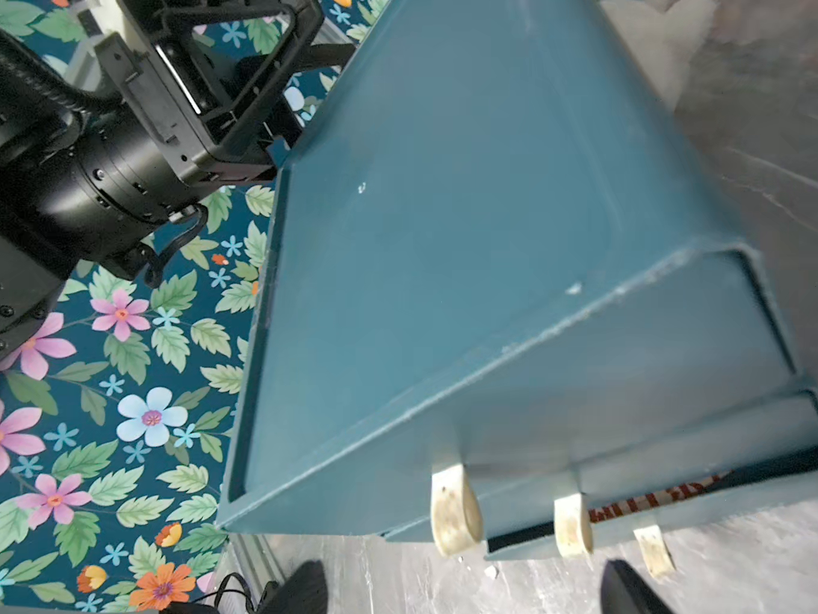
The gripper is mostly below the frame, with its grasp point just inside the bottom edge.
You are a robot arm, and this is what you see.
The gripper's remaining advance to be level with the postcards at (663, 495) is 69 millimetres.
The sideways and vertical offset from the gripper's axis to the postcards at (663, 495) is 93 millimetres right and 41 millimetres down.
